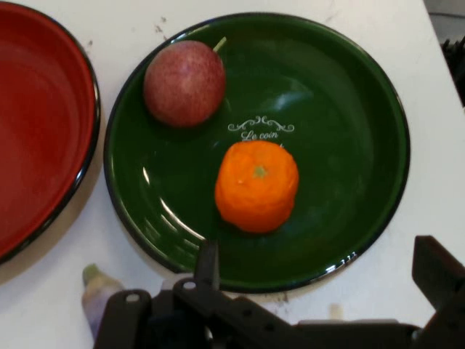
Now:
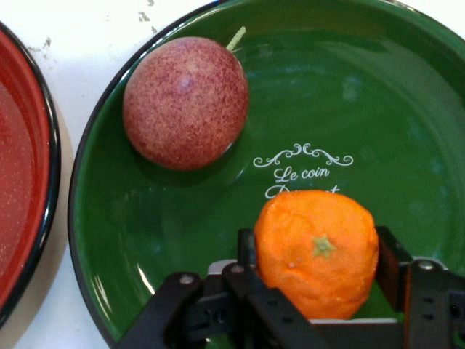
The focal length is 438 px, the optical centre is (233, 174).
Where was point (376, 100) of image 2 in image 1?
[312, 90]
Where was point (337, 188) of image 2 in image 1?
[282, 145]
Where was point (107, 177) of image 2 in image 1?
[129, 130]
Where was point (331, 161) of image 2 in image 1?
[280, 128]
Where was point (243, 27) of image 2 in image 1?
[224, 37]
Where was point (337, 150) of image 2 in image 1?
[284, 121]
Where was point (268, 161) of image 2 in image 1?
[238, 126]
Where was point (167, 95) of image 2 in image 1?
[173, 74]
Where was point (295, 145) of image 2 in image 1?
[256, 117]
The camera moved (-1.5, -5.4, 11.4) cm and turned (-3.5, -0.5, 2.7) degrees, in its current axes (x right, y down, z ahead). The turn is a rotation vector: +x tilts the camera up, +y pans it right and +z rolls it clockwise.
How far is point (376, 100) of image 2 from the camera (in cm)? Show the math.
Same point in image 1: (312, 90)
Lens distortion: small
Corrected for the turn = (312, 90) rotated by (3.5, 0.5, -2.7) degrees = (312, 58)
Disparity in x = 312 − 376 = -64 px
Pixels from centre = 312 − 233 = 79 px
Depth = (focal length × move right − pixels from centre × move ahead) / disparity = (438 × (-1.5) − 79 × 11.4) / (-64) = (-657 − 900.6) / (-64) = -1557.6 / (-64) = 24.3 cm
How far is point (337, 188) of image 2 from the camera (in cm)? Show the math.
Same point in image 1: (282, 145)
Lens distortion: small
Corrected for the turn = (282, 145) rotated by (3.5, 0.5, -2.7) degrees = (284, 116)
Disparity in y = 116 − 188 = -72 px
Pixels from centre = 116 − 174 = -58 px
Depth = (focal length × move down − pixels from centre × move ahead) / disparity = (438 × (-5.4) − (-58) × 11.4) / (-72) = (-2365.2 − (-661.2)) / (-72) = -1704 / (-72) = 23.7 cm
